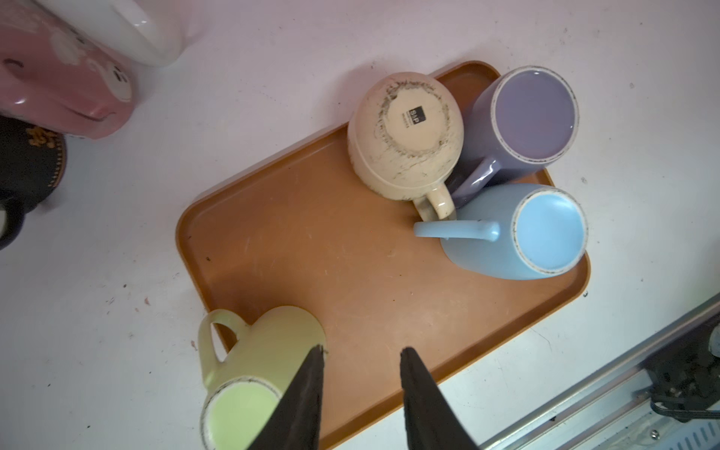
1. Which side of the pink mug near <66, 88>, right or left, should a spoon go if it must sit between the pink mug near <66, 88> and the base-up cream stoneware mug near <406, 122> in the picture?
Right
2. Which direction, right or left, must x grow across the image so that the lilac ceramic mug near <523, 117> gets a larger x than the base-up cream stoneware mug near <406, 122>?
Right
